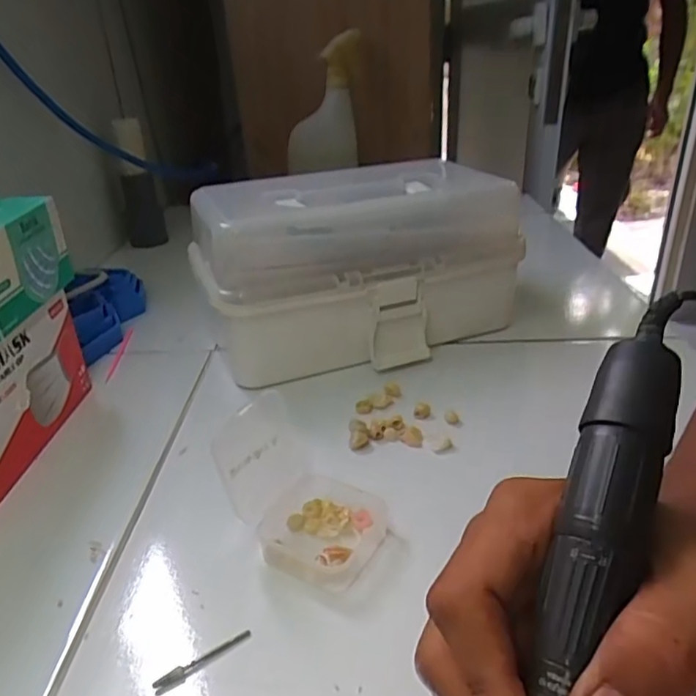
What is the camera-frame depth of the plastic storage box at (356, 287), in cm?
49.6
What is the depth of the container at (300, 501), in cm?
30.7
